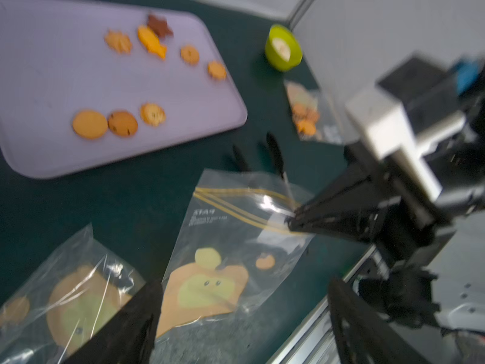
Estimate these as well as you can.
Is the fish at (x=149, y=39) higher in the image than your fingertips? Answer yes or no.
Yes.
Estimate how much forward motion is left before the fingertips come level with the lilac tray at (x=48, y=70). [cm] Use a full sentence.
Moving straight along its axis, the tool tip reaches the level of the lilac tray at (x=48, y=70) after 26.5 cm.
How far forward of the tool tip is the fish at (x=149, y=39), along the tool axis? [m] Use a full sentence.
Counting only the direction the gripper points, the fish at (x=149, y=39) is ahead of the jaw tips by 0.386 m.
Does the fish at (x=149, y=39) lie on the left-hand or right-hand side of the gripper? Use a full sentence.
Relative to the end effector, the fish at (x=149, y=39) falls on the left.
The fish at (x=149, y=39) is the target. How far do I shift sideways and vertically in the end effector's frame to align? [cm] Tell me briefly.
Shift 17.7 cm left and 12.8 cm up.
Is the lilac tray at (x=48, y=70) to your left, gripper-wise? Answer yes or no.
Yes.
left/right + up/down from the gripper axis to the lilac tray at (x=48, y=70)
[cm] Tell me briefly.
Move the gripper 28.3 cm left and 8.2 cm up.
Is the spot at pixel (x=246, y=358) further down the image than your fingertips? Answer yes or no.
Yes.
